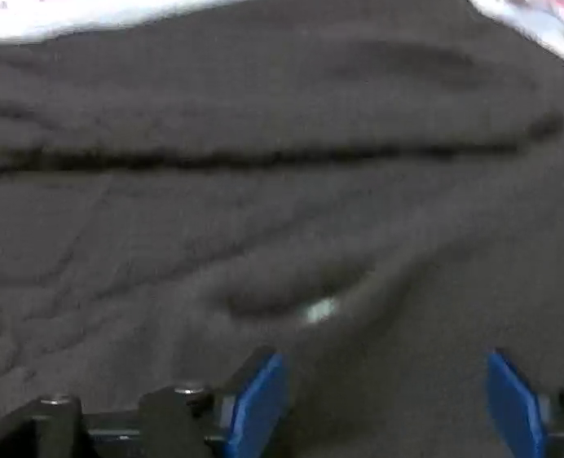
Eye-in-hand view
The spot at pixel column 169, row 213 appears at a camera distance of 32.4 cm.
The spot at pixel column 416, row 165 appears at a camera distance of 39.1 cm.
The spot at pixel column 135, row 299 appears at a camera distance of 27.5 cm.
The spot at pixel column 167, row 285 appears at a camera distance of 28.4 cm.
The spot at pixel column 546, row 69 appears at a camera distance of 56.1 cm.
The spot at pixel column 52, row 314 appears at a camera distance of 26.3 cm.
